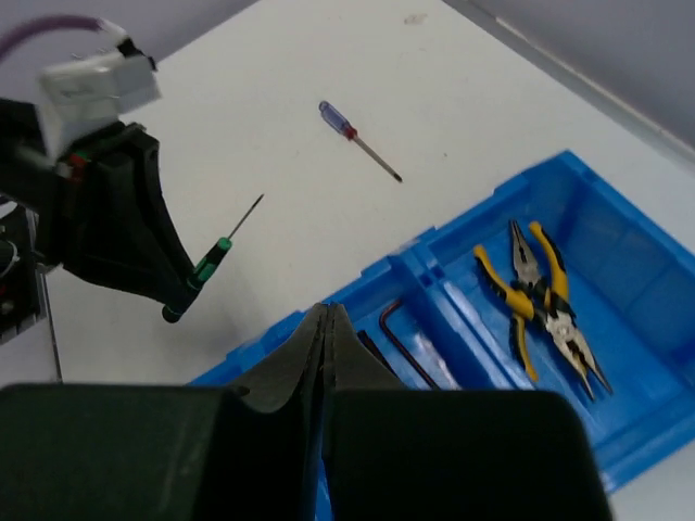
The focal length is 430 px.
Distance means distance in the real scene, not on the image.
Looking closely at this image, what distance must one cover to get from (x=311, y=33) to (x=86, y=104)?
539mm

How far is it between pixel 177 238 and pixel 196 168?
0.324m

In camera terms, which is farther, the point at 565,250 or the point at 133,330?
the point at 133,330

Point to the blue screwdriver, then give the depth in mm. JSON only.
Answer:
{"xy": [357, 139], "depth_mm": 548}

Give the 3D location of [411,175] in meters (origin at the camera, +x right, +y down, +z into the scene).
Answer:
(0.075, -0.109, 0.505)

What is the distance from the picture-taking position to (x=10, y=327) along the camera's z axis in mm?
556

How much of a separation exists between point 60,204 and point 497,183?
408mm

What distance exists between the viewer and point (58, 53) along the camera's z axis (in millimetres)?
705

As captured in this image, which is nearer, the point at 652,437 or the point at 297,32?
the point at 652,437

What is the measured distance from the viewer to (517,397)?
0.034 meters

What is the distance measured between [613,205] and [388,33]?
17.95 inches

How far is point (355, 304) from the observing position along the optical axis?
0.416m

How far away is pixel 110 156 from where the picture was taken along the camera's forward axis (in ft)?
0.833

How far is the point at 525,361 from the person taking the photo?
1.223 feet

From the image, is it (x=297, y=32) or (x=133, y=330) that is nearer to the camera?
(x=133, y=330)

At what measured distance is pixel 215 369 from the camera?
0.400m

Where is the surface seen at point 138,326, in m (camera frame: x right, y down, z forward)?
(-0.252, 0.071, 0.508)

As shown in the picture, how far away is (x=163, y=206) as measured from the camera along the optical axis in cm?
30.5

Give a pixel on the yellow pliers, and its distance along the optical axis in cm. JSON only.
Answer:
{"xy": [546, 307], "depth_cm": 38.2}
